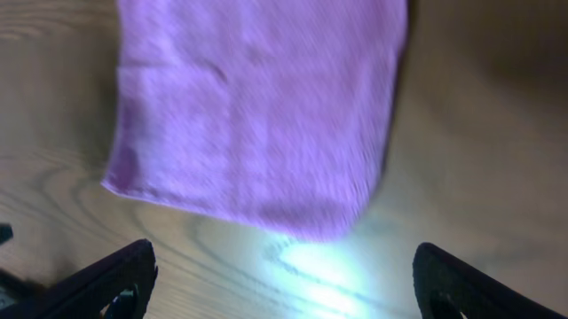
Find the depth of the spot at (481,185). In centimeters, please. Round it. Digits only.
18
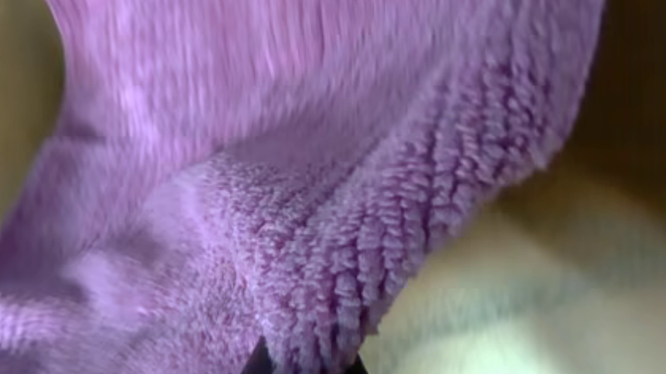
Find the depth of the spot at (179,124). In centimeters, please. Round it. Digits only.
23
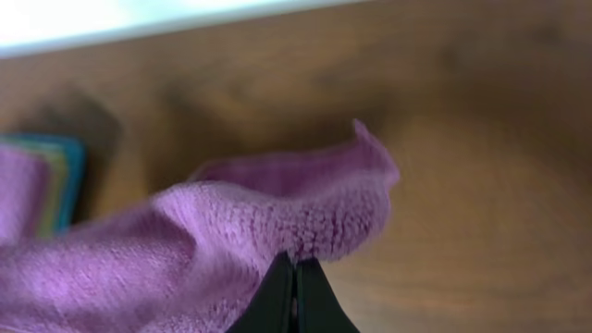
Find the depth of the spot at (77,38). In centimeters, please. Round it. Digits only.
44
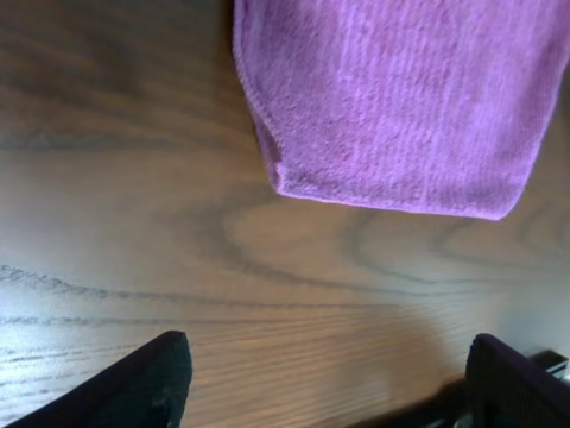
Find the depth of the spot at (21,52). In centimeters, please. Round it. Digits only.
14
